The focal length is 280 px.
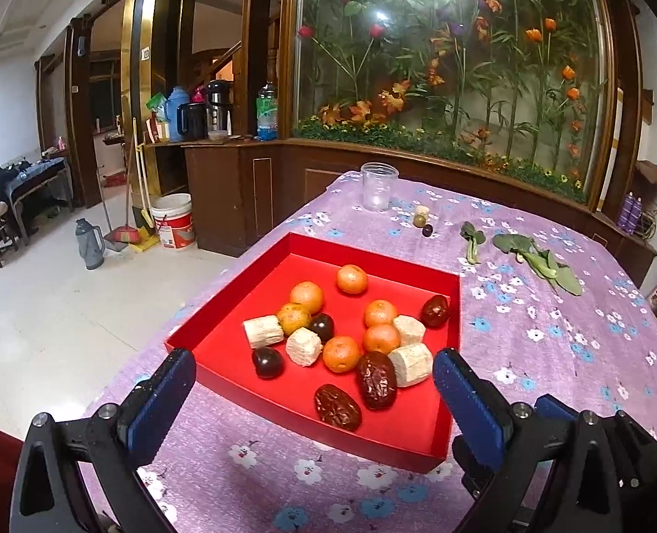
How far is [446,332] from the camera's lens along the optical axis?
0.283m

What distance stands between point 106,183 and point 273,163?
10.637ft

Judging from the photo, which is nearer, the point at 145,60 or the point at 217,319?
the point at 217,319

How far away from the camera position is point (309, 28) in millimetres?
1108

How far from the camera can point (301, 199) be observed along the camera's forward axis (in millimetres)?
1578

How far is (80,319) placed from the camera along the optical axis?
112.8 cm

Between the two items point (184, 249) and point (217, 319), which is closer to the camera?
point (217, 319)

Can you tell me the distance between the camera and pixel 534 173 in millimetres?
1144

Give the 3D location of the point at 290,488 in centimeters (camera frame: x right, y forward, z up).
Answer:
(-2.4, 14.7, -15.1)

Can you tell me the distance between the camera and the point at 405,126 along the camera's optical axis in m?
1.282

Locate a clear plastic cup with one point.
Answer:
[378,186]

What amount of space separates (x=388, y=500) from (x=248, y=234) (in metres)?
1.630

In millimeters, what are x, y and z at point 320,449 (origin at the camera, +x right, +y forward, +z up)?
(-4, 176, -134)

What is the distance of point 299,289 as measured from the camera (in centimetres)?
28.9

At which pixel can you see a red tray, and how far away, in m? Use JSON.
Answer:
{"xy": [233, 306], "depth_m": 0.293}

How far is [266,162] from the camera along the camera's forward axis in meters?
1.457

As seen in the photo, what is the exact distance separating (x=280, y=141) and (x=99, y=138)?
3.822 metres

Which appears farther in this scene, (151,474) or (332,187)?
(332,187)

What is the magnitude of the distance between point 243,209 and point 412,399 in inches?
59.54
